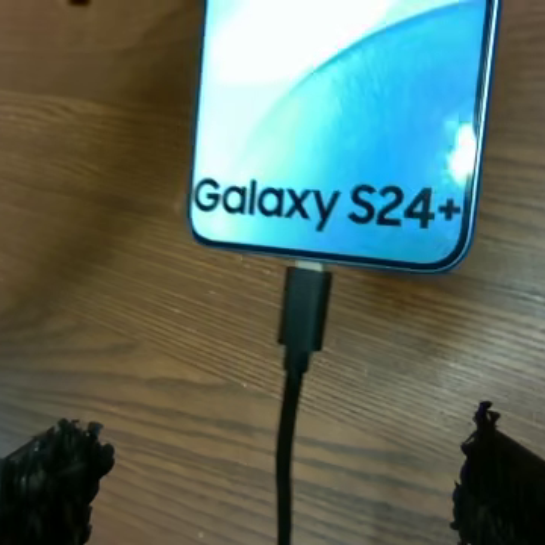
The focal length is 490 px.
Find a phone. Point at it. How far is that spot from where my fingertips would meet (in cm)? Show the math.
Where the fingertips would meet: pixel (283, 450), depth ≈ 9.5 cm
Phone: pixel (341, 121), depth ≈ 11.4 cm
Forward = object depth - fingertip depth = 11.4 - 9.5 = 1.9 cm
Right of the fingertips ≈ 1.3 cm
Down from the fingertips ≈ -6.9 cm
Total distance = √(forward² + right² + down²) = √(1.9² + 1.3² + (-6.9)²) = 7.3 cm
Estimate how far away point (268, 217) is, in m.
0.123
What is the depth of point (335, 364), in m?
0.259
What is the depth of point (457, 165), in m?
0.103
